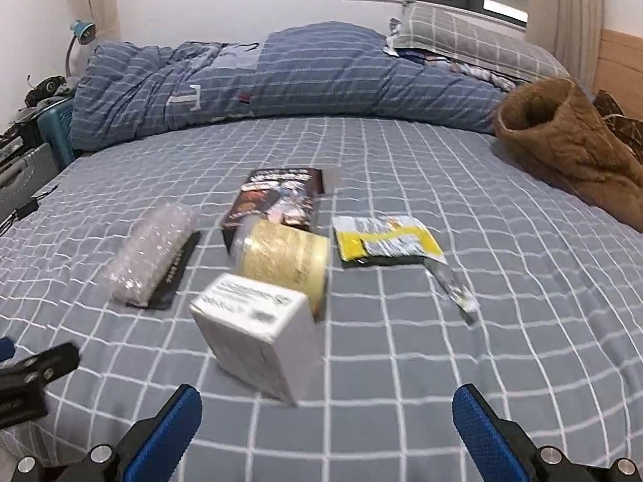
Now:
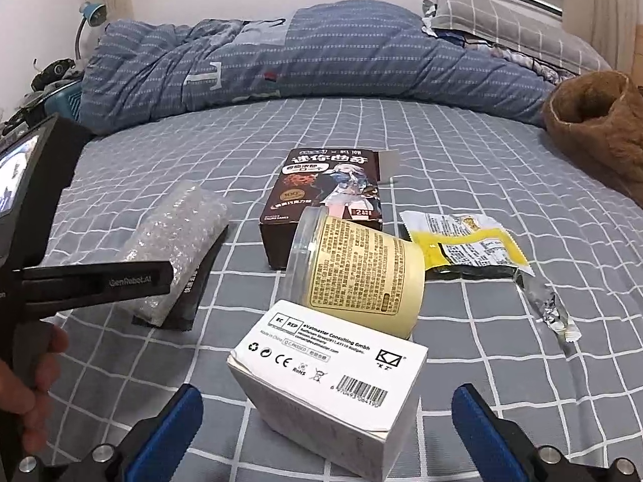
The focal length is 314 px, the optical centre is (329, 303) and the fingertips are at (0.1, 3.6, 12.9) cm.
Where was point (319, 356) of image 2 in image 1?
[243, 301]
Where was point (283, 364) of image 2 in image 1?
[221, 306]
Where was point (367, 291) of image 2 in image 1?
[284, 268]
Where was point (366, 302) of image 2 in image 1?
[283, 276]
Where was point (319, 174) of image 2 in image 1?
[269, 190]
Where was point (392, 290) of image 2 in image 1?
[301, 268]
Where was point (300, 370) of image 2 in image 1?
[230, 309]
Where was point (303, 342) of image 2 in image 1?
[235, 295]
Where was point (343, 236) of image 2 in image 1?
[270, 233]
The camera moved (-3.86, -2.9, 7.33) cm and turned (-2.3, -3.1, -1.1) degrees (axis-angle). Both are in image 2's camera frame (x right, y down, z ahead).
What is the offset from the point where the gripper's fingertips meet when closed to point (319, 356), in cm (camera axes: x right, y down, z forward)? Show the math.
In image 1: (243, 301)
Lens distortion: small
Corrected for the turn = (243, 301) rotated by (2.3, 3.1, 1.1) degrees = (261, 287)
Disparity in y = 287 - 356 = -69 px
Pixels from centre = 287 - 303 = -16 px
Depth = (focal length * move down - pixels from centre * move ahead) / disparity = (314 * (-2.9) - (-16) * 7.33) / (-69) = (-910.6 - (-117.28)) / (-69) = -793.32 / (-69) = 11.5 cm
Right of the camera = (x - centre x) * depth / focal length = (319 - 329) * 11.5 / 314 = -0.4 cm
Down from the camera = (y - centre y) * depth / focal length = (356 - 303) * 11.5 / 314 = 1.9 cm
From the fingertips = (right, down, depth) - fingertips = (-0.4, 1.9, 11.5) - (0.1, 3.6, 12.9) = (-0.5, -1.7, -1.4) cm
If I closed now, would that point be between the fingertips? no
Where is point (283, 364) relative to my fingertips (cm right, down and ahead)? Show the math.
In image 1: (221, 306)
Lens distortion: small
Corrected for the turn = (221, 306) rotated by (2.3, 3.1, 1.1) degrees = (240, 292)
Disparity in y = 292 - 364 = -72 px
Pixels from centre = 292 - 303 = -11 px
Depth = (focal length * move down - pixels from centre * move ahead) / disparity = (314 * (-2.9) - (-11) * 7.33) / (-72) = (-910.6 - (-80.63)) / (-72) = -829.97 / (-72) = 11.5 cm
Right of the camera = (x - centre x) * depth / focal length = (283 - 329) * 11.5 / 314 = -1.7 cm
Down from the camera = (y - centre y) * depth / focal length = (364 - 303) * 11.5 / 314 = 2.2 cm
From the fingertips = (right, down, depth) - fingertips = (-1.7, 2.2, 11.5) - (0.1, 3.6, 12.9) = (-1.8, -1.4, -1.4) cm
If I closed now, would that point be between the fingertips? maybe
